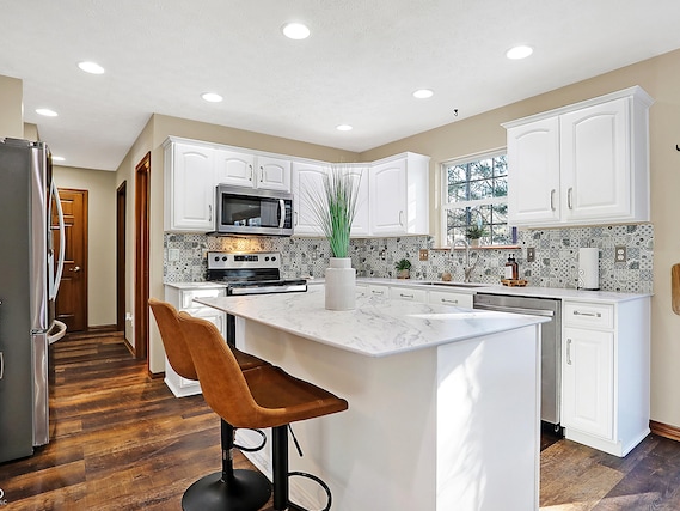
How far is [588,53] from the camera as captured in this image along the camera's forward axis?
8.87 feet

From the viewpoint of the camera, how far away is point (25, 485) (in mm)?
2203

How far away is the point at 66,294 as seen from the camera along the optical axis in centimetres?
635

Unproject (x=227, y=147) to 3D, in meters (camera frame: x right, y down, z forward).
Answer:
(-1.05, -1.01, 4.09)

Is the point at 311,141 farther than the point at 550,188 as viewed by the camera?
Yes

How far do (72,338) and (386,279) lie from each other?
4404 millimetres

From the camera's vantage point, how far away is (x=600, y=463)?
2.35 meters

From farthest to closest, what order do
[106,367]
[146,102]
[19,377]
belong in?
[106,367]
[146,102]
[19,377]

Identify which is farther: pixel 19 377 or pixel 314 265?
pixel 314 265

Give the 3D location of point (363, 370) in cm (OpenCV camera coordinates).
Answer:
(9, 43, 161)

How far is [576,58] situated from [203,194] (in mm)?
3108

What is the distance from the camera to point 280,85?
3.32m

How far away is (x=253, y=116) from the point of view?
4.05 m

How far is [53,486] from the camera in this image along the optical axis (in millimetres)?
2189

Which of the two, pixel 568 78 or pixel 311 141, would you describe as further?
pixel 311 141

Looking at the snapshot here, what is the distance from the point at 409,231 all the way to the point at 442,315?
2.57 m

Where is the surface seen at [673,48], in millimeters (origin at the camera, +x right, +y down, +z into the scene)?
(2082, -1290, 2639)

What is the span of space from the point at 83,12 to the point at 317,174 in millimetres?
2655

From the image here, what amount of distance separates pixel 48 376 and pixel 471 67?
3339 millimetres

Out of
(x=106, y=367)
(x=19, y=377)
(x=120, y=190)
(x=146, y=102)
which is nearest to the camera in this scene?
(x=19, y=377)

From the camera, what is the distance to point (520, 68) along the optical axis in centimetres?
294

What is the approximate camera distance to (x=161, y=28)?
2.50 metres

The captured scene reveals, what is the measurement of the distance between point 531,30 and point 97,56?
8.88 ft
